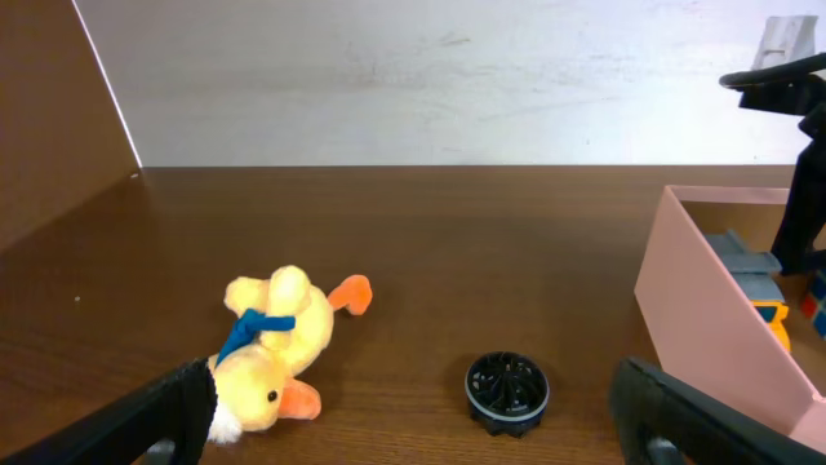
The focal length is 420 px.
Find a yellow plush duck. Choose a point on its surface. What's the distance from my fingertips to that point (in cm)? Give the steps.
Where the fingertips would meet: pixel (411, 382), depth ≈ 9.5 cm
Yellow plush duck: pixel (282, 308), depth ≈ 27.7 cm
Ahead = object depth - fingertip depth = 27.7 - 9.5 = 18.2 cm
Right of the fingertips ≈ -8.7 cm
Down from the fingertips ≈ 1.5 cm
Distance = √(ahead² + right² + down²) = √(18.2² + (-8.7)² + 1.5²) = 20.2 cm
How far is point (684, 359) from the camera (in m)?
0.26
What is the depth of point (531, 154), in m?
0.60
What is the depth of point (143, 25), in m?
0.58
